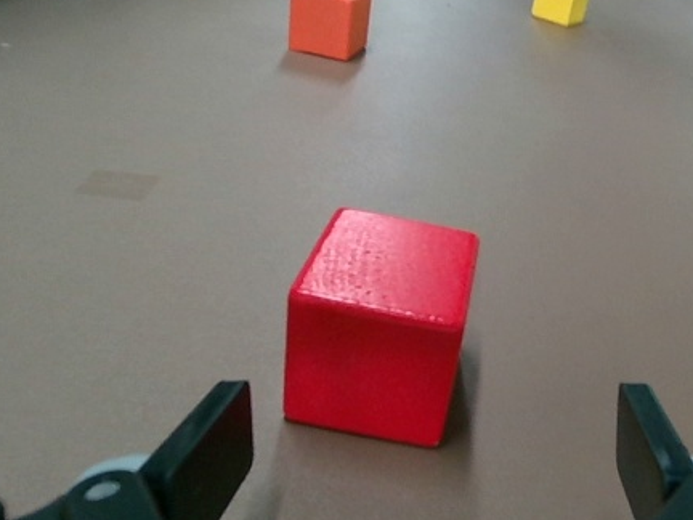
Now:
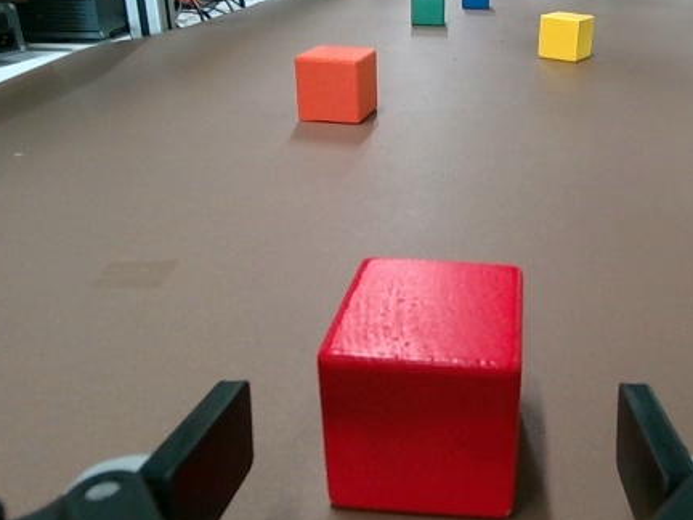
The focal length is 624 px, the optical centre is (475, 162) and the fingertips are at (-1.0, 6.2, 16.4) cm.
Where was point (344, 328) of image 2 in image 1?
[314, 271]
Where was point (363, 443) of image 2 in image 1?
[318, 371]
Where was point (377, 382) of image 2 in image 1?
[338, 322]
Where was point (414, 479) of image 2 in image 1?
[359, 406]
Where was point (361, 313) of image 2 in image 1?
[331, 259]
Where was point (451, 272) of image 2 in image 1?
[416, 231]
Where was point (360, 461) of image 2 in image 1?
[313, 385]
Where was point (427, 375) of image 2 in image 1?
[382, 321]
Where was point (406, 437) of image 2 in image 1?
[357, 371]
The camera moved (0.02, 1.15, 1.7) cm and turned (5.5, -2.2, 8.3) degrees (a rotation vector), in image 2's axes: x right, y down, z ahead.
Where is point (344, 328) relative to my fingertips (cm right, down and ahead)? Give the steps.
Same point in image 1: (314, 271)
Lens distortion: small
With the camera's turn undone = (314, 271) rotated by (-5.5, 2.2, -8.3) degrees = (358, 353)
Shift in y = 353 − 328 = 25 px
Pixels from centre = 353 − 162 = 191 px
Depth = (focal length × move down − pixels from centre × move ahead) / shift = (624 × 1.15 − 191 × 1.7) / 25 = (717.6 − 324.7) / 25 = 392.9 / 25 = 15.7 cm
Right of the camera = (x − centre x) × depth / focal length = (344 − 475) × 15.7 / 624 = -3.3 cm
Down from the camera = (y − centre y) × depth / focal length = (328 − 162) × 15.7 / 624 = 4.2 cm
From the fingertips = (right, down, depth) − fingertips = (-3.3, 4.2, 15.7) − (-1.0, 6.2, 16.4) = (-2.3, -2.0, -0.7) cm
Between the fingers? no
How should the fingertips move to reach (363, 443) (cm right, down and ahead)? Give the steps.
Same point in image 1: (318, 371)
Lens distortion: small
With the camera's turn undone = (318, 371) rotated by (-5.5, 2.2, -8.3) degrees = (375, 458)
Shift in y = 458 − 443 = 15 px
Pixels from centre = 458 − 162 = 296 px
Depth = (focal length × move down − pixels from centre × move ahead) / shift = (624 × 1.15 − 296 × 1.7) / 15 = (717.6 − 503.2) / 15 = 214.4 / 15 = 14.3 cm
Right of the camera = (x − centre x) × depth / focal length = (363 − 475) × 14.3 / 624 = -2.6 cm
Down from the camera = (y − centre y) × depth / focal length = (443 − 162) × 14.3 / 624 = 6.4 cm
From the fingertips = (right, down, depth) − fingertips = (-2.6, 6.4, 14.3) − (-1.0, 6.2, 16.4) = (-1.6, 0.2, -2.1) cm
Between the fingers? yes
